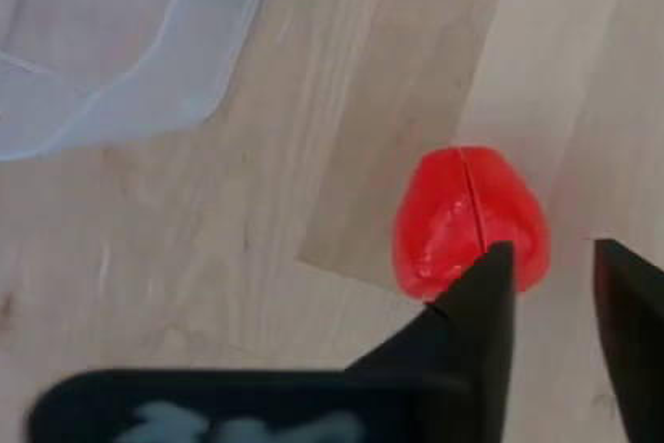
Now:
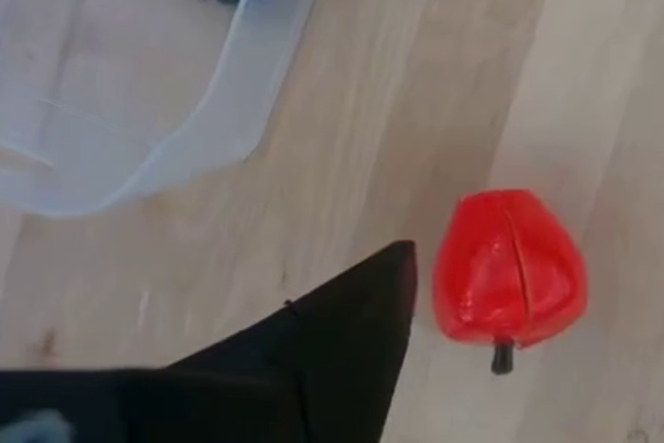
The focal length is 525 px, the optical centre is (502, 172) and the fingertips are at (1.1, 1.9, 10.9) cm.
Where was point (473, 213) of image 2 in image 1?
[434, 170]
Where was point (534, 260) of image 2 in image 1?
[494, 217]
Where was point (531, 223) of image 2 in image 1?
[492, 180]
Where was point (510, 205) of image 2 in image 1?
[471, 162]
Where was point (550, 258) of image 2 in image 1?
[511, 215]
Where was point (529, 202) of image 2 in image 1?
[491, 158]
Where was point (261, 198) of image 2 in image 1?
[223, 161]
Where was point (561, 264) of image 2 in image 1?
[521, 222]
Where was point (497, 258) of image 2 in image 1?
[459, 216]
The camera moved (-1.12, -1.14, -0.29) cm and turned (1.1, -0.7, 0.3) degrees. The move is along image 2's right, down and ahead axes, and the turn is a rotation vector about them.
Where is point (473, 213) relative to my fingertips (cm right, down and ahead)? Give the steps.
Match in image 1: (434, 170)
Lens distortion: small
With the camera's turn undone = (434, 170) rotated by (-1.1, 0.7, -0.3) degrees = (441, 180)
Shift in y = 180 − 213 = -33 px
Pixels from centre = 180 − 172 = 8 px
Depth = (focal length × move down − pixels from centre × move ahead) ÷ shift = (525 × (-1.14) − 8 × (-0.29)) ÷ (-33) = (-598.5 − (-2.32)) ÷ (-33) = -596.18 ÷ (-33) = 18.1 cm
Right of the camera = (x − centre x) × depth ÷ focal length = (473 − 502) × 18.1 ÷ 525 = -1.0 cm
Down from the camera = (y − centre y) × depth ÷ focal length = (213 − 172) × 18.1 ÷ 525 = 1.4 cm
Offset = (right, down, depth) − fingertips = (-1.0, 1.4, 18.1) − (1.1, 1.9, 10.9) = (-2.1, -0.5, 7.2) cm
Between the fingers? no
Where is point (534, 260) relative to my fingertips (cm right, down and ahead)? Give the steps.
Match in image 1: (494, 217)
Lens distortion: small
With the camera's turn undone = (494, 217) rotated by (-1.1, 0.7, -0.3) degrees = (501, 227)
Shift in x = 501 − 534 = -33 px
Pixels from centre = 501 − 502 = -1 px
Depth = (focal length × move right − pixels from centre × move ahead) ÷ shift = (525 × (-1.12) − (-1) × (-0.29)) ÷ (-33) = (-588 − 0.29) ÷ (-33) = -588.29 ÷ (-33) = 17.8 cm
Right of the camera = (x − centre x) × depth ÷ focal length = (534 − 502) × 17.8 ÷ 525 = 1.1 cm
Down from the camera = (y − centre y) × depth ÷ focal length = (260 − 172) × 17.8 ÷ 525 = 3.0 cm
Offset = (right, down, depth) − fingertips = (1.1, 3.0, 17.8) − (1.1, 1.9, 10.9) = (0.0, 1.1, 6.9) cm
Between the fingers? no
